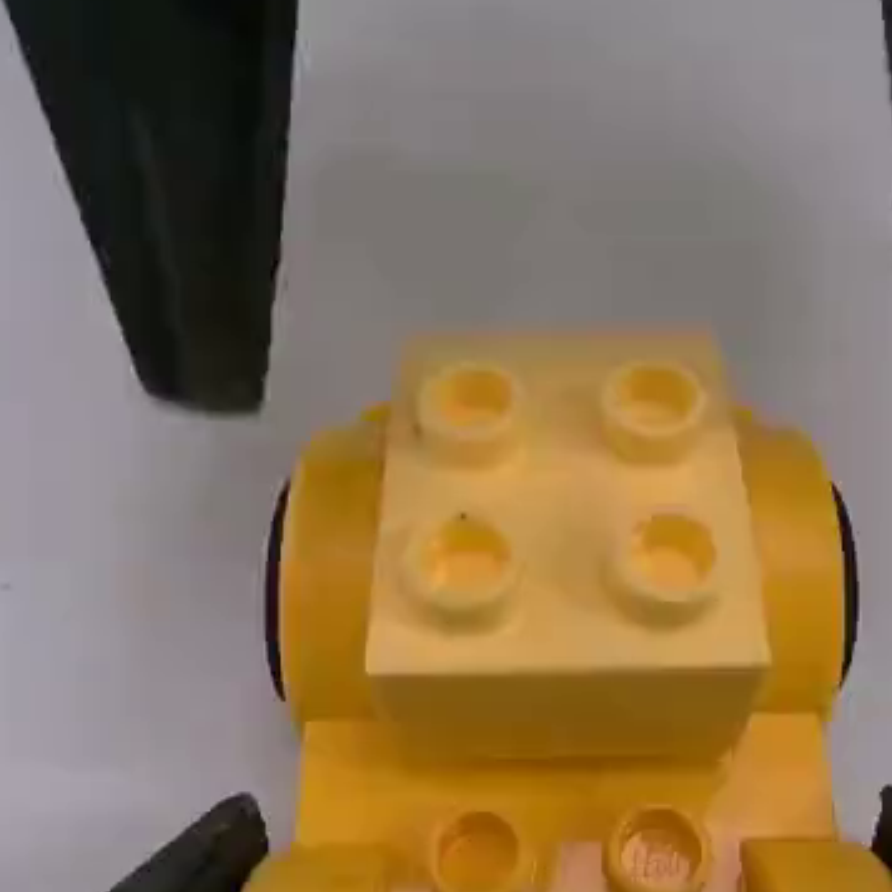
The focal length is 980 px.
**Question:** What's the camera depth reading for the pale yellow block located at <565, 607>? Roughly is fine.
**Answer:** 3 inches

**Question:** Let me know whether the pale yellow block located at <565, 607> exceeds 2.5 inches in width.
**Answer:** No

